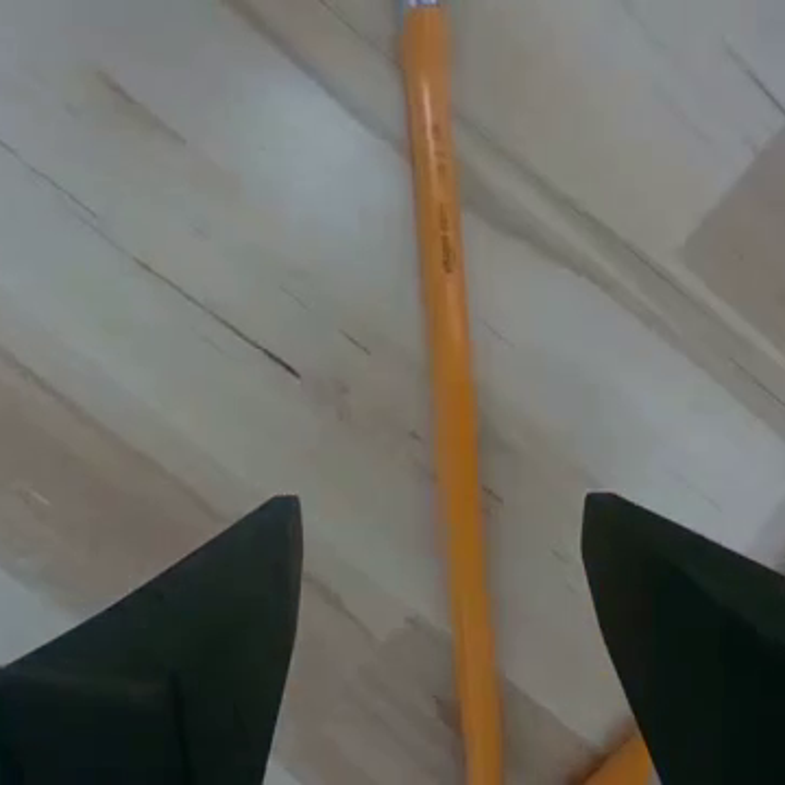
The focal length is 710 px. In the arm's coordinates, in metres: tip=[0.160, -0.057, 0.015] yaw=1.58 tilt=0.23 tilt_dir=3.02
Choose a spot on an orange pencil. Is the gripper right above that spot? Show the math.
Orange pencil: pixel (443, 415)
Spot straight below the gripper: (425, 462)
Error right in the picture ~ 0.003 m
Error up in the picture ~ 0.010 m
Picture right, in the arm's axes = (cos(yaw), sin(yaw)) = (cos(1.58), sin(1.58)) = (-0.009, 1.000)
Picture up, in the arm's axes = (-sin(yaw), cos(yaw)) = (-1.000, -0.009)
Move = error right * picture right + error up * picture up = 0.003 * (-0.009, 1.000) + 0.010 * (-1.000, -0.009) = (-0.010, 0.003) m
New position = tip + move = (0.160, -0.057) + (-0.010, 0.003) = (0.150, -0.054) m
Length of the move = sqrt((-0.010)**2 + 0.003**2) = 0.010 m
Lined up (within 0.02 m)? 0.010 < 0.02, so yes
